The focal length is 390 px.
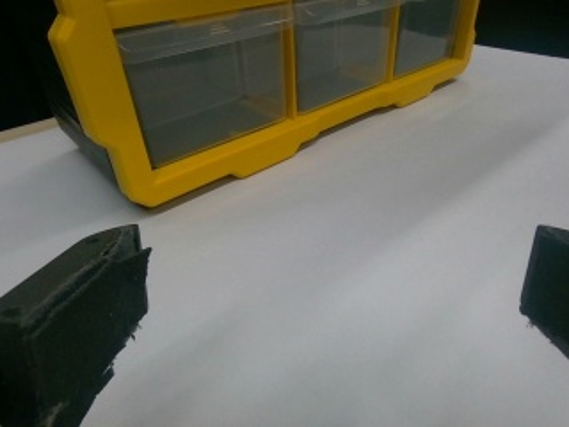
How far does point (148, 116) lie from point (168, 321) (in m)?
0.118

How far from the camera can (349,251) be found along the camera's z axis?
0.710ft

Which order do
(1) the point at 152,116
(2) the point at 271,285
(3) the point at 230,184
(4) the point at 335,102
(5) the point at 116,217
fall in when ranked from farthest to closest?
1. (4) the point at 335,102
2. (3) the point at 230,184
3. (5) the point at 116,217
4. (1) the point at 152,116
5. (2) the point at 271,285

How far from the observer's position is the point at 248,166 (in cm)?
28.1

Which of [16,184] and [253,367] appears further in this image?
[16,184]

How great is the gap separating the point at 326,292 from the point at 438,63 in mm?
325

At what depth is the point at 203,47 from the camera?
220mm

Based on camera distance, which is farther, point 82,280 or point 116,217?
point 116,217

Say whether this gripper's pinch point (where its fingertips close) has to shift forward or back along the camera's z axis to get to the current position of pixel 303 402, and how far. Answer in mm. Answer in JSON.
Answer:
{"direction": "forward", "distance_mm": 37}

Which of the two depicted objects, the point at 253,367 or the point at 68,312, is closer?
the point at 68,312

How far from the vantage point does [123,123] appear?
0.209 meters

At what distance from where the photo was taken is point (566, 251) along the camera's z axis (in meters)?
0.065

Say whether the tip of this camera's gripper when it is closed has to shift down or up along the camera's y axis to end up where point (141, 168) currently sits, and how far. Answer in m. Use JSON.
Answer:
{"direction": "up", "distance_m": 0.034}

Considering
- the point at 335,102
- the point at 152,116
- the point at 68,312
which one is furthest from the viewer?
the point at 335,102

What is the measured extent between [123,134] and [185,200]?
2.63 inches

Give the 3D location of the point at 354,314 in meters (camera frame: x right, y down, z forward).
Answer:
(0.033, 0.048, 0.182)

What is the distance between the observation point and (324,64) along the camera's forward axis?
0.302 meters

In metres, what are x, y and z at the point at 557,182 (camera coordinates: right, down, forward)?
(0.190, -0.022, 0.260)

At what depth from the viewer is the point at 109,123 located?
0.671ft

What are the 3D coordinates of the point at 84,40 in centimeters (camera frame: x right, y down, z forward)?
(-9.2, -8.0, 18.1)

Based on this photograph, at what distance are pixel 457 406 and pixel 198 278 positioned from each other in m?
0.134

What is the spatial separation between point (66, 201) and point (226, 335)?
0.557ft

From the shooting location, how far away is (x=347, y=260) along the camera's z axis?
0.211m

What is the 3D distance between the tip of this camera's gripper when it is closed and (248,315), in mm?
89

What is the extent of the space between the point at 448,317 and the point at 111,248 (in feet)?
0.508

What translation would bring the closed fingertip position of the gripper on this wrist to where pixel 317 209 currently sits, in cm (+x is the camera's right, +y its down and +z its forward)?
(0.8, -1.0, 13.8)

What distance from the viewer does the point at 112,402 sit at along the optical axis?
0.507 ft
